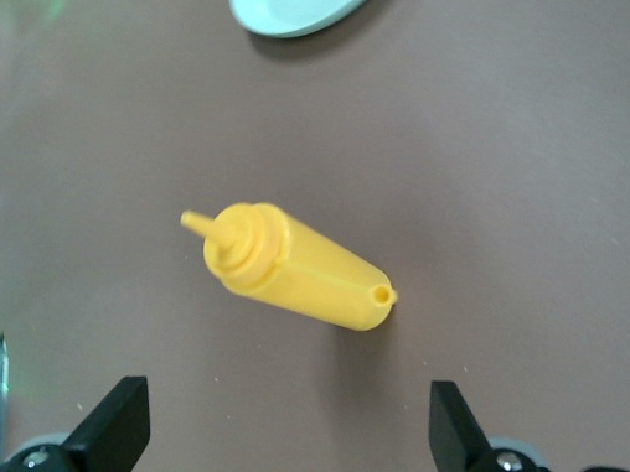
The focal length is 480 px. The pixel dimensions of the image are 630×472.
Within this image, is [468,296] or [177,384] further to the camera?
[177,384]

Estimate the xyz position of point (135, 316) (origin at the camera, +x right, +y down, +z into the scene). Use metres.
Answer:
(-0.174, 0.078, 0.473)

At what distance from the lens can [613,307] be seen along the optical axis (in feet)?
0.886

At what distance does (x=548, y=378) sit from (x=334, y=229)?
0.183 metres

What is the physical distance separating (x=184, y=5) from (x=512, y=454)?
63.4 cm

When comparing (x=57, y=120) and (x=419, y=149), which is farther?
(x=57, y=120)

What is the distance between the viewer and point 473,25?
0.372m

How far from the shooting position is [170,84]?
559mm

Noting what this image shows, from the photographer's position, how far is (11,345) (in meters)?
0.562

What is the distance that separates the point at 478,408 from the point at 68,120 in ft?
2.052

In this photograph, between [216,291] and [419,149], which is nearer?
[419,149]

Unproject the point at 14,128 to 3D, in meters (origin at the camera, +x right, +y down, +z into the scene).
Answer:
(-0.461, -0.166, 0.733)

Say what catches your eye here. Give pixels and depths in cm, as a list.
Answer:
- mustard bottle (299, 270): 23.7 cm

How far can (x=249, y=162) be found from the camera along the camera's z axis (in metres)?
0.454

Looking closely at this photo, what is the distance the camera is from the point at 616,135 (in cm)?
29.4

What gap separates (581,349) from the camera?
0.895ft

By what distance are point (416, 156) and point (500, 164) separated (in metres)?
0.064

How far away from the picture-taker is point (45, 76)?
0.736m
